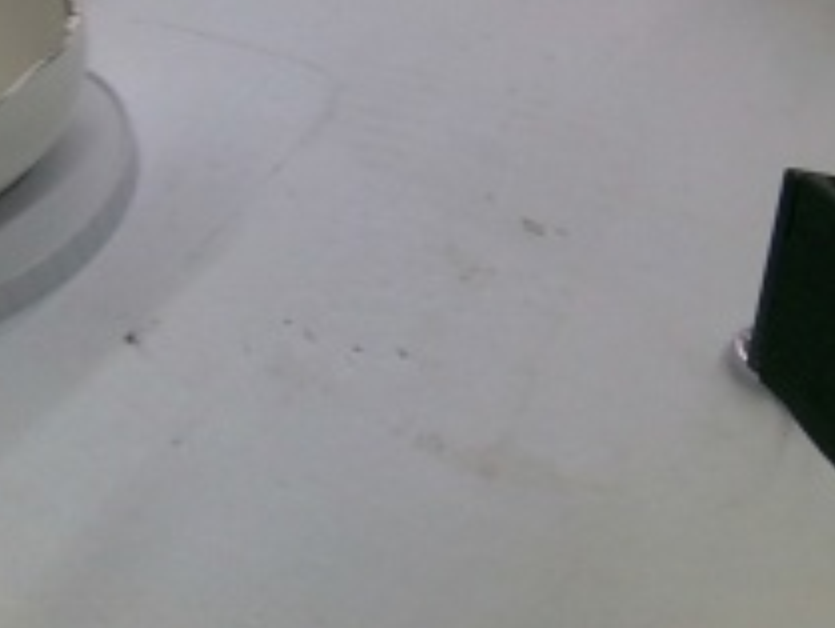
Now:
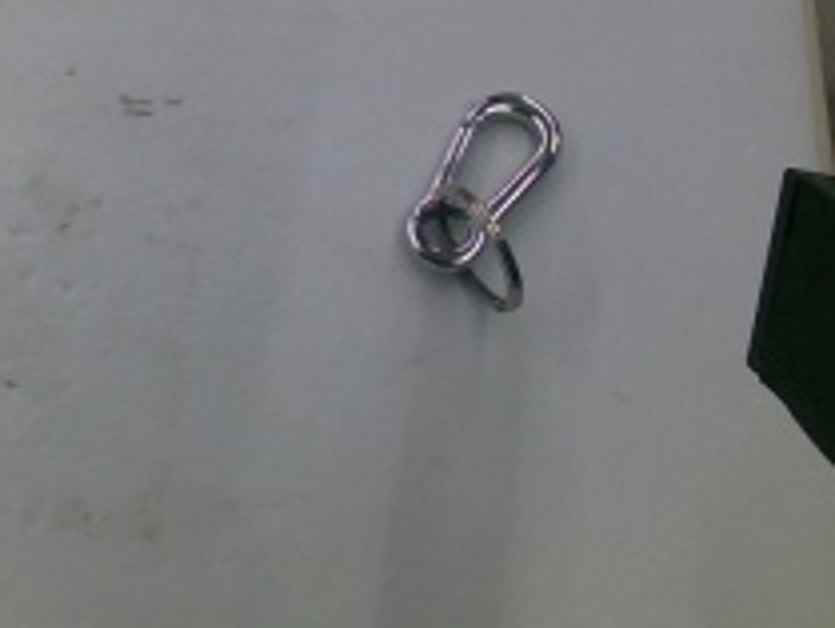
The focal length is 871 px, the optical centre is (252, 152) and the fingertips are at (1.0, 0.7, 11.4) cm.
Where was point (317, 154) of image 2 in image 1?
[667, 288]
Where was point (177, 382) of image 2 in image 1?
[529, 389]
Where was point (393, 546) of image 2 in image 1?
[684, 547]
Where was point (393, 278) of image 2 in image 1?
[715, 378]
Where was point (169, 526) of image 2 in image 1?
[503, 472]
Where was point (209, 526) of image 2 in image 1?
[534, 483]
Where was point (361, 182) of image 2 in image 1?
[700, 313]
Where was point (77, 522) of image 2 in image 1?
[433, 447]
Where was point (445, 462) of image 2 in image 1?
[740, 508]
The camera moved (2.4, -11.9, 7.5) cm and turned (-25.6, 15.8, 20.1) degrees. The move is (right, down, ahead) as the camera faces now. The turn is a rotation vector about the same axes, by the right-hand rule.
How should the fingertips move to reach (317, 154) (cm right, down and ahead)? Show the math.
Match in image 1: (667, 288)
Lens distortion: small
Corrected for the turn = (667, 288) rotated by (25.6, -15.8, -20.1) degrees = (370, -208)
Shift in y = -208 - 154 = -362 px
Pixels from centre = -208 - 152 = -360 px
Depth = (focal length * move down - pixels from centre * move ahead) / shift = (871 * (-11.9) - (-360) * 7.5) / (-362) = (-10364.9 - (-2700)) / (-362) = -7664.9 / (-362) = 21.2 cm
Right of the camera = (x - centre x) * depth / focal length = (317 - 252) * 21.2 / 871 = 1.6 cm
Down from the camera = (y - centre y) * depth / focal length = (154 - 152) * 21.2 / 871 = 0.0 cm
From the fingertips = (right, down, depth) - fingertips = (1.6, 0.0, 21.2) - (1.0, 0.7, 11.4) = (0.6, -0.7, 9.8) cm
Would closing now pinch that exact spot? no
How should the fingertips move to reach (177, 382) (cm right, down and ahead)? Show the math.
Match in image 1: (529, 389)
Lens distortion: small
Corrected for the turn = (529, 389) rotated by (25.6, -15.8, -20.1) degrees = (274, -67)
Shift in y = -67 - 382 = -449 px
Pixels from centre = -67 - 152 = -219 px
Depth = (focal length * move down - pixels from centre * move ahead) / shift = (871 * (-11.9) - (-219) * 7.5) / (-449) = (-10364.9 - (-1642.5)) / (-449) = -8722.4 / (-449) = 19.4 cm
Right of the camera = (x - centre x) * depth / focal length = (177 - 252) * 19.4 / 871 = -1.7 cm
Down from the camera = (y - centre y) * depth / focal length = (382 - 152) * 19.4 / 871 = 5.1 cm
From the fingertips = (right, down, depth) - fingertips = (-1.7, 5.1, 19.4) - (1.0, 0.7, 11.4) = (-2.7, 4.4, 8.0) cm
Would closing now pinch that exact spot? no
